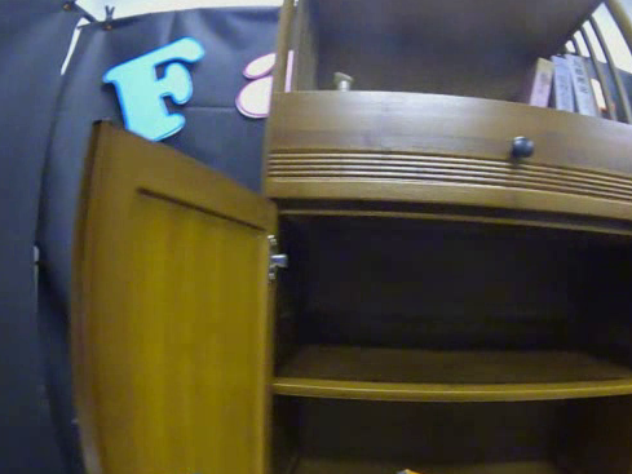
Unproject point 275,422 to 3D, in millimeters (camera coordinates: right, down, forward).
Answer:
(-49, 252, 447)

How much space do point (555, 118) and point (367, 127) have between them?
8.92 inches

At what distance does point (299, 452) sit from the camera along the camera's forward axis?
2.303 feet

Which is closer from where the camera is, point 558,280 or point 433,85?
point 558,280

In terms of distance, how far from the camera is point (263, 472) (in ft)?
1.28

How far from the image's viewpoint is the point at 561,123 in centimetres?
41.2

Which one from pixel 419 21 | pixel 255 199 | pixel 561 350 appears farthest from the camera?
pixel 419 21

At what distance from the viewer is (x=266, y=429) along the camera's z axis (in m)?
0.40

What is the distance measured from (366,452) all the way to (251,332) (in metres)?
0.52

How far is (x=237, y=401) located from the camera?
34.0cm

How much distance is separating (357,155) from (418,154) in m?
0.06

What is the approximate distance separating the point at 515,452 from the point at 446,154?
693mm

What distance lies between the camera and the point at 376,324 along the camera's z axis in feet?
2.31

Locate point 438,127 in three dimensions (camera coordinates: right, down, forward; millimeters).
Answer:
(131, -139, 424)

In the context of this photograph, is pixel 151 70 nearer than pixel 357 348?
No

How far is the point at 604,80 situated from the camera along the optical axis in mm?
599

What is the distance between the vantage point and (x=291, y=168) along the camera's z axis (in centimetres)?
42.6

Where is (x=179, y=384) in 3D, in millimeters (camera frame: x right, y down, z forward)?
(-88, 104, 238)

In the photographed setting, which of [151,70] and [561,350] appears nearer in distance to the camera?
[561,350]

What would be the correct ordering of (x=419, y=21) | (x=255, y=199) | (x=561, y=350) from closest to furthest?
(x=255, y=199) < (x=561, y=350) < (x=419, y=21)

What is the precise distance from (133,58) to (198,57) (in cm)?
16.7

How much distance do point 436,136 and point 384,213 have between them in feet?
0.38

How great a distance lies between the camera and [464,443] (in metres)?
0.68
